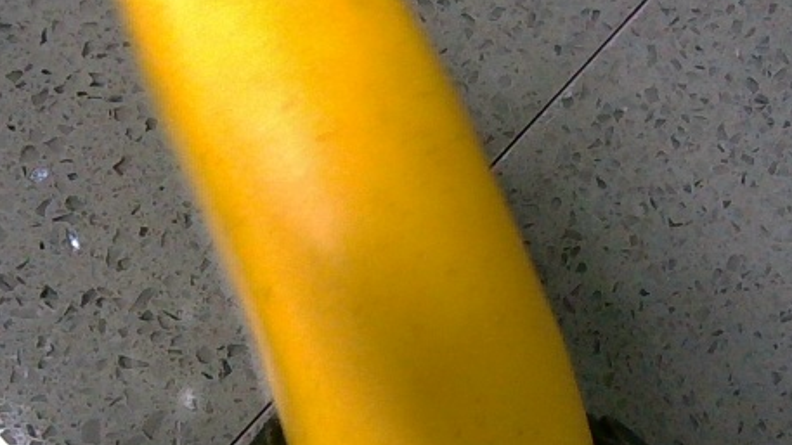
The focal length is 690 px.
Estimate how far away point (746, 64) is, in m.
0.147
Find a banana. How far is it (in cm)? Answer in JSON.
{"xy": [375, 341], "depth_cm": 7.5}
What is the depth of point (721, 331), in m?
0.137
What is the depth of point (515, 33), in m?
0.137
